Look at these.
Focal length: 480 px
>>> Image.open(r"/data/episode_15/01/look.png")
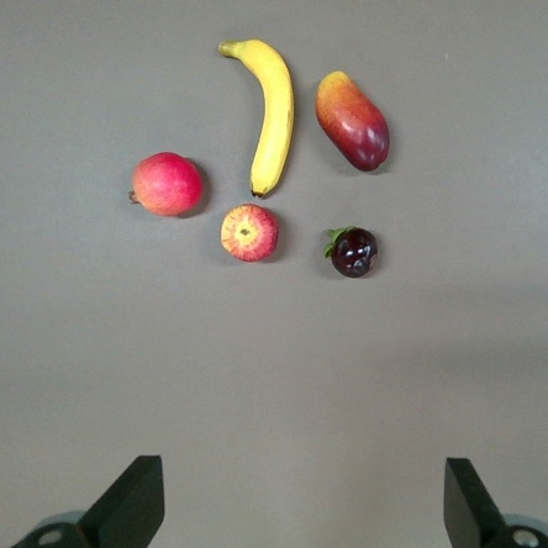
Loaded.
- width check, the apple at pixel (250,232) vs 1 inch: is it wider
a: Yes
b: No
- a
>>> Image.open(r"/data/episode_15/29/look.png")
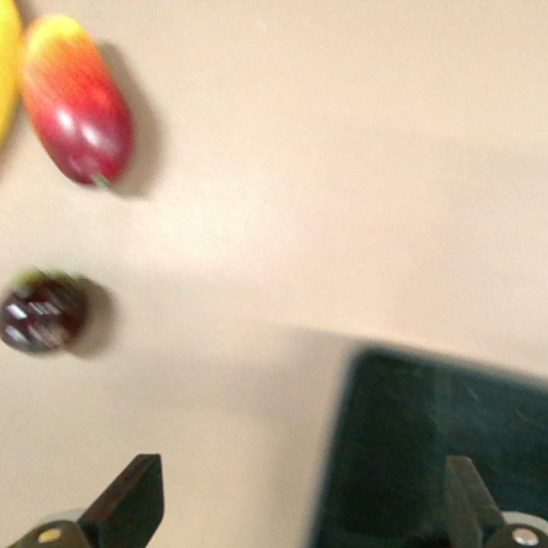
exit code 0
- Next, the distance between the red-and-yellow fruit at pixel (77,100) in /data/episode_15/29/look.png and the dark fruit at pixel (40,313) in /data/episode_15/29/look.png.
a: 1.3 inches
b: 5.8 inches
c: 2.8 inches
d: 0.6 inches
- b
